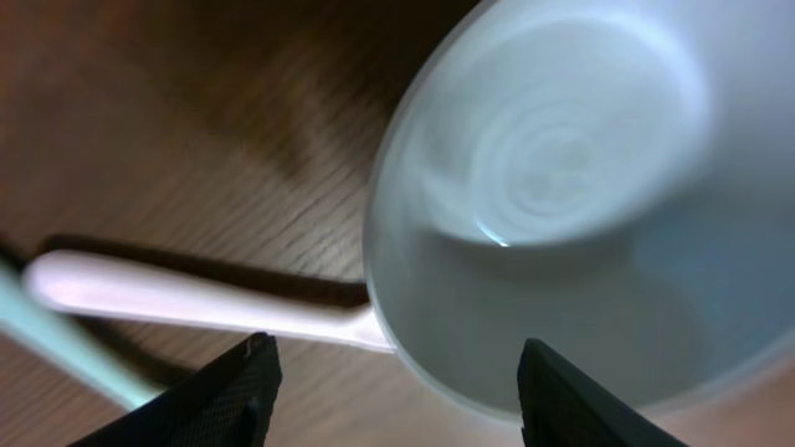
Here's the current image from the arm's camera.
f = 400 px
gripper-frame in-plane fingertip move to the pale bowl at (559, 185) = 5.3 cm to the right and 2.8 cm up
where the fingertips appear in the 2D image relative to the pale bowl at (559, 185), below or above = below
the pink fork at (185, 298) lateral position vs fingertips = 7.3 cm to the left
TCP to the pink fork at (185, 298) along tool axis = 4.4 cm
